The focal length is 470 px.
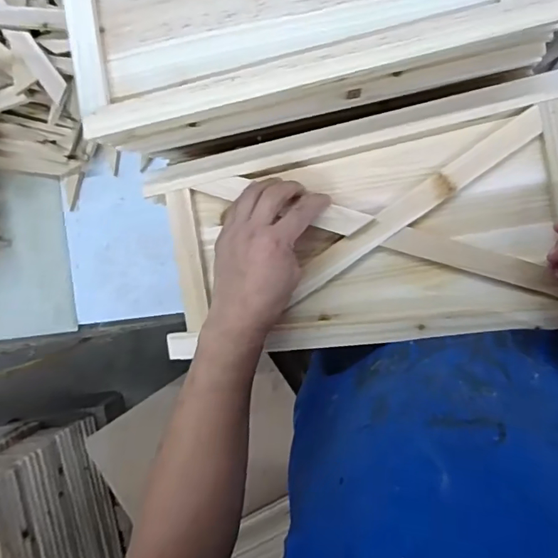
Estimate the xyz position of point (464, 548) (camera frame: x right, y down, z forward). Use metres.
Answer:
(0.100, 0.141, 0.252)

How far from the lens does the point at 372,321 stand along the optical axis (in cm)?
49.9

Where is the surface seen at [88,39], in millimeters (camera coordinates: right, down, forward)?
(-179, -234, 463)

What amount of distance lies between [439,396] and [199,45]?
382 mm

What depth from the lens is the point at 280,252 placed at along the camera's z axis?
17.06 inches

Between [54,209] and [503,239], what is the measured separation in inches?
27.96

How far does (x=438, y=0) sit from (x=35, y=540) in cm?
144.4

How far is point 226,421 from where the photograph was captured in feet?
1.435

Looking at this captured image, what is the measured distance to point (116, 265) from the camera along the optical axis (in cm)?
82.9

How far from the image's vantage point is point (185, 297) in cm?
54.0

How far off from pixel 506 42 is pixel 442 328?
28.5 centimetres

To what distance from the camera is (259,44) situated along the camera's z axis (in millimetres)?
429

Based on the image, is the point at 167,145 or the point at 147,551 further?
the point at 167,145

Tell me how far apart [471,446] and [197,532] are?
0.236 meters

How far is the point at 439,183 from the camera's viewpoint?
1.496 feet

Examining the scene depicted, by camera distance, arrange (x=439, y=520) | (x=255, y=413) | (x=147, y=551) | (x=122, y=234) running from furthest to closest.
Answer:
(x=255, y=413), (x=122, y=234), (x=147, y=551), (x=439, y=520)

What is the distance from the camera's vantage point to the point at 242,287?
0.442m

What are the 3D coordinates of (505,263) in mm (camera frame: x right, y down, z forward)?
(229, -16, 445)

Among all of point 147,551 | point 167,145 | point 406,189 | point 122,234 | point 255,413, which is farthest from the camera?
point 255,413

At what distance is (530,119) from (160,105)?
1.193ft

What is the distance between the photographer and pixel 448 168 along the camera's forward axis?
45.4 centimetres

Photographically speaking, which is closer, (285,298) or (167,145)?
(285,298)
